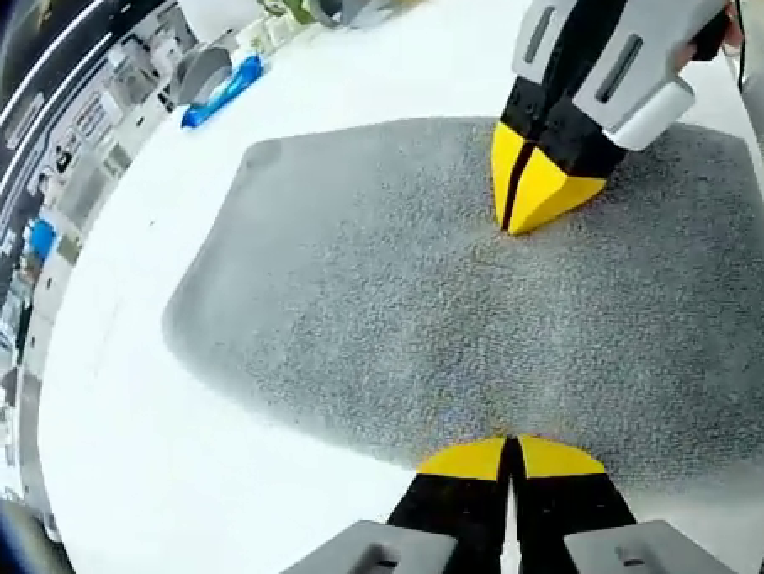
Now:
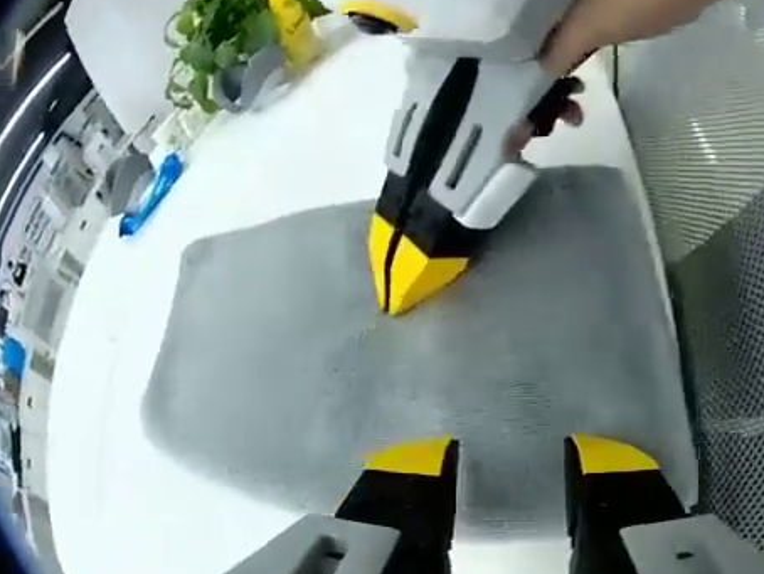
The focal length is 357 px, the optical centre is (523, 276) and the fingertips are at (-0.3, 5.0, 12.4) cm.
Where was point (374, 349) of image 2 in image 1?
[484, 268]
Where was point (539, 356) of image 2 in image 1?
[672, 306]
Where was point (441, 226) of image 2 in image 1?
[587, 141]
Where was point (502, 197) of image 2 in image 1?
[659, 119]
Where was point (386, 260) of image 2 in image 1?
[512, 172]
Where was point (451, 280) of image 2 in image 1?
[583, 203]
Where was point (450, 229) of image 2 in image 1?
[597, 146]
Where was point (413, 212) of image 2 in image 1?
[550, 124]
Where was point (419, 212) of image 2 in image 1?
[561, 124]
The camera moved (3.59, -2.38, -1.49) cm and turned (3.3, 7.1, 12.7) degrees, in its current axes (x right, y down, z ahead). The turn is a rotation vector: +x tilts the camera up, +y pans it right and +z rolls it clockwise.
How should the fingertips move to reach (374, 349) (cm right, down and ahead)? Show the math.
Same point in image 1: (484, 268)
Lens distortion: too large to triangulate
Depth by eye: about 16.7 cm
Right of the camera: about -7.6 cm
Down from the camera: about 3.7 cm
Offset = (right, down, depth) - fingertips = (-7.6, 3.7, 16.7) - (-0.3, 5.0, 12.4) = (-7.3, -1.3, 4.3) cm
Between the fingers? no
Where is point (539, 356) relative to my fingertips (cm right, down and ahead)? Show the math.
Same point in image 1: (672, 306)
Lens distortion: too large to triangulate
Depth by eye: about 15.6 cm
Right of the camera = (x - centre x) * depth / focal length = (539 - 523) * 15.6 / 357 = 0.7 cm
Down from the camera = (y - centre y) * depth / focal length = (356 - 276) * 15.6 / 357 = 3.5 cm
Offset = (right, down, depth) - fingertips = (0.7, 3.5, 15.6) - (-0.3, 5.0, 12.4) = (1.0, -1.5, 3.2) cm
Between the fingers? no
